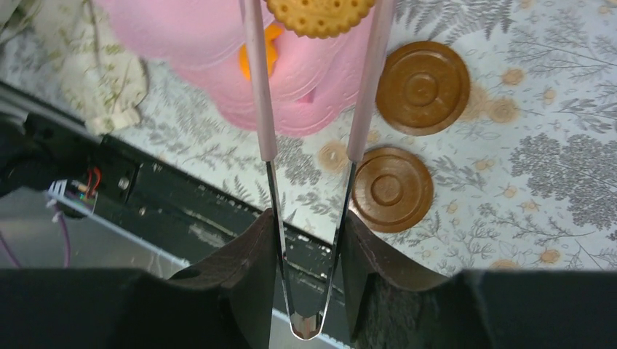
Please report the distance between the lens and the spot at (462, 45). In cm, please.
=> Its depth is about 36.4 centimetres.
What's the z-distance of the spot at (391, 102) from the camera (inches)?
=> Roughly 14.9 inches.
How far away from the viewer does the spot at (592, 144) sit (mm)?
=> I'd estimate 353 millimetres.
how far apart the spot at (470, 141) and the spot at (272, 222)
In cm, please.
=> Roughly 33.1 centimetres.
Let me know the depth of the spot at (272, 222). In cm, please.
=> Around 12.7 centimetres.
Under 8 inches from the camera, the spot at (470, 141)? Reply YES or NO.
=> NO
